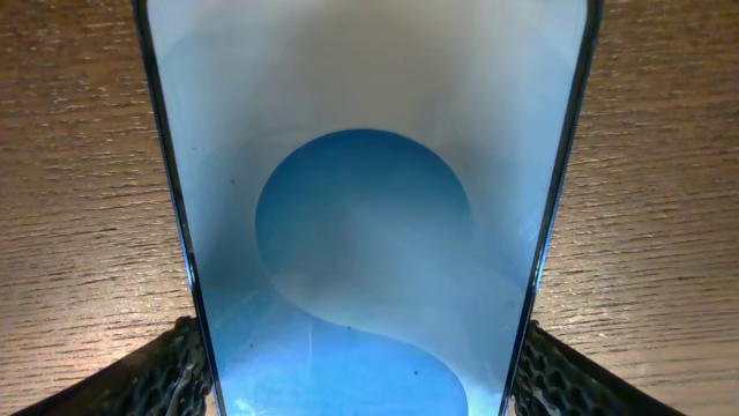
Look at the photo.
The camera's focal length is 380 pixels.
The camera is separated from the surface at (79, 52) by 7 cm.
The estimated distance from the surface at (484, 255) to the surface at (420, 313) is 2 cm.
The surface at (610, 386) lies at roughly 6 cm from the camera.
From the lens, the surface at (361, 333) is about 8 cm away.
In camera coordinates, the surface at (484, 255) has a depth of 8 cm.
The image puts the surface at (247, 138) at a depth of 7 cm.
The distance from the camera to the surface at (420, 313) is 8 cm.
